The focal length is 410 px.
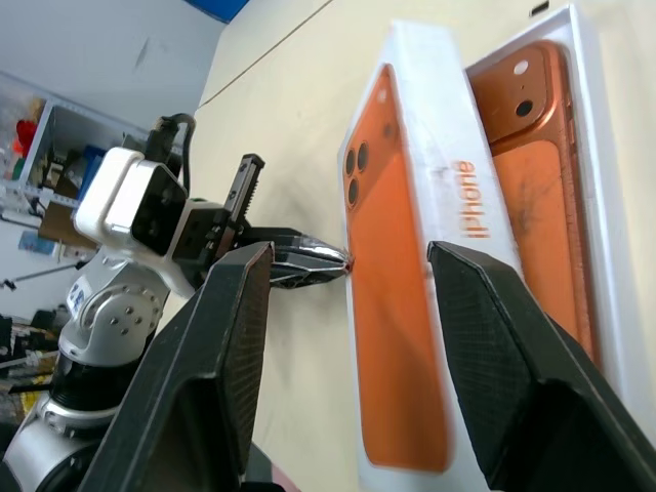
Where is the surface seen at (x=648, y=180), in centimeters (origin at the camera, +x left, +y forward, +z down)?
(-11.2, 13.8, -2.1)

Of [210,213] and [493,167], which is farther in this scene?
[210,213]

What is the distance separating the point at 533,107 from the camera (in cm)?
16.1

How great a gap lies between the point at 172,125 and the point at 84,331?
0.151 m

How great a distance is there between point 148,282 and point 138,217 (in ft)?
0.343

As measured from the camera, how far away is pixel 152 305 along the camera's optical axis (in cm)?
29.4

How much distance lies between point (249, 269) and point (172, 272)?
17.7 centimetres

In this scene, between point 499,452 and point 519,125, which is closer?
point 499,452

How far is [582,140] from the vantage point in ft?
0.494

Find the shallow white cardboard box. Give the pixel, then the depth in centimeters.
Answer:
(586,154), 14.8 centimeters

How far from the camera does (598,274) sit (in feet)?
0.438

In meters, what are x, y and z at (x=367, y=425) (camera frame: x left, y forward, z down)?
(-0.020, 0.176, 0.080)

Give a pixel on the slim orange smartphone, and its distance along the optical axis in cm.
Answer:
[528,174], 15.8 cm

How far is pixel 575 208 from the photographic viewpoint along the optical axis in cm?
13.9

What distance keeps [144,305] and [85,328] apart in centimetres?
3.9

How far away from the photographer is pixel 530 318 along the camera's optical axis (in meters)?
0.064

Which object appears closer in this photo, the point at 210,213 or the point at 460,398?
the point at 460,398

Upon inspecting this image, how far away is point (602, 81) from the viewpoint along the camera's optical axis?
15.8 centimetres

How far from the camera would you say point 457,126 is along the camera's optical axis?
157mm
